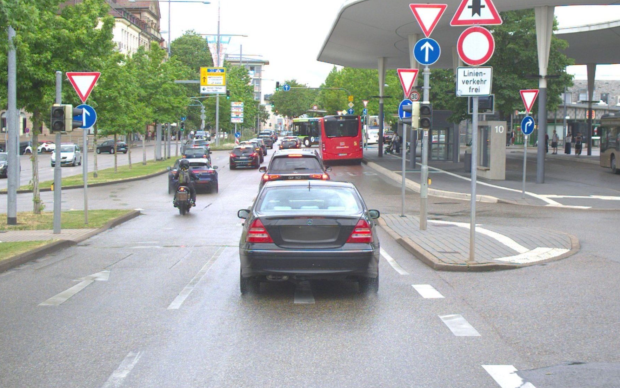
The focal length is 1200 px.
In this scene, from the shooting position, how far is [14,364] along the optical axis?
31.7 ft

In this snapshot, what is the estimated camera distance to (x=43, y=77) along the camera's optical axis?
30471 millimetres

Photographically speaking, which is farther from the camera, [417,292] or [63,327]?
[417,292]

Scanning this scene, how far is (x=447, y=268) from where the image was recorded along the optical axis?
711 inches

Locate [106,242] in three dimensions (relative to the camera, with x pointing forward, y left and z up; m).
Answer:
(24.23, 4.10, -0.97)

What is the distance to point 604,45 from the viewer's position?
71326 millimetres

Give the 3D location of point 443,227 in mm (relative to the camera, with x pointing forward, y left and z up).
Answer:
(27046, -3008, -743)

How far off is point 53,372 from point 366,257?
16.4ft

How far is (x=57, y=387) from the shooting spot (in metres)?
8.71

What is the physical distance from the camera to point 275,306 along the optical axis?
13544mm

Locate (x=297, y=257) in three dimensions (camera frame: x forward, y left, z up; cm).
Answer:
(1341, 14, -71)

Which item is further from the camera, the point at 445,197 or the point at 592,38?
the point at 592,38

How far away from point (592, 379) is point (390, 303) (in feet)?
16.0

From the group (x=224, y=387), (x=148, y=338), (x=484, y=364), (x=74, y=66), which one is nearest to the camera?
(x=224, y=387)

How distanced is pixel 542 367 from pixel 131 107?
53.0 meters

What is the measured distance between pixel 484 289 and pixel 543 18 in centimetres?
4496

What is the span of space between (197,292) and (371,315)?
2.87 m

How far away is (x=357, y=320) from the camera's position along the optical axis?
12192 millimetres

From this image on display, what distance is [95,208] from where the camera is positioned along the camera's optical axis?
116 feet

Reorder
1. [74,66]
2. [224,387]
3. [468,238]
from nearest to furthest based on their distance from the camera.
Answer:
[224,387] → [468,238] → [74,66]

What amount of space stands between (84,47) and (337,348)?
71.4ft

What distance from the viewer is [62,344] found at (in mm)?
10696

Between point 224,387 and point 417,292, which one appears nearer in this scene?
point 224,387
